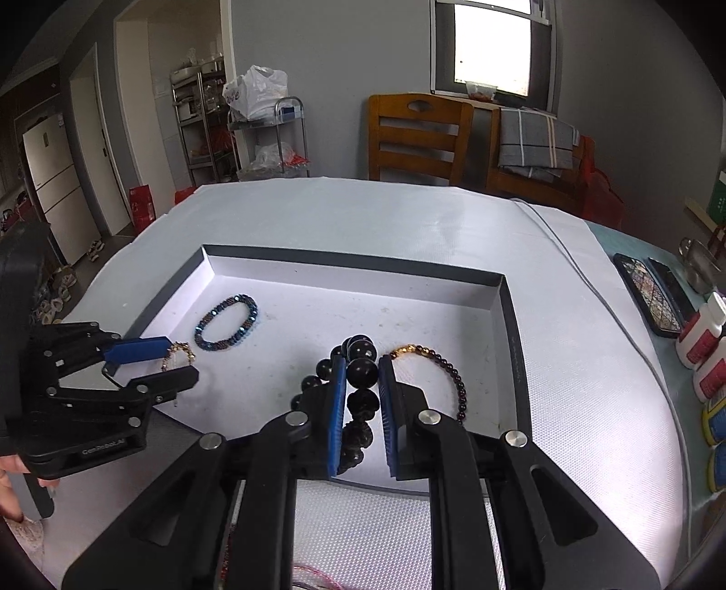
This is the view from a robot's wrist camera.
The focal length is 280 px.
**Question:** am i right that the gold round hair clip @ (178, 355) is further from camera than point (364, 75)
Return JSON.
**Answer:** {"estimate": false}

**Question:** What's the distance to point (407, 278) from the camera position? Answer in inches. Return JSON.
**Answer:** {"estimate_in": 9.1}

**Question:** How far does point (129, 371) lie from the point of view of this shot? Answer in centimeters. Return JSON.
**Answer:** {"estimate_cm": 18.2}

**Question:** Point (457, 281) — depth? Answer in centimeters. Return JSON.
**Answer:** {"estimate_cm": 22.1}

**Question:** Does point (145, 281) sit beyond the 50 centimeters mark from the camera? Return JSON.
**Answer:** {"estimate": false}

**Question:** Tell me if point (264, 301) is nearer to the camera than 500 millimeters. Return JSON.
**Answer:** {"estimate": true}

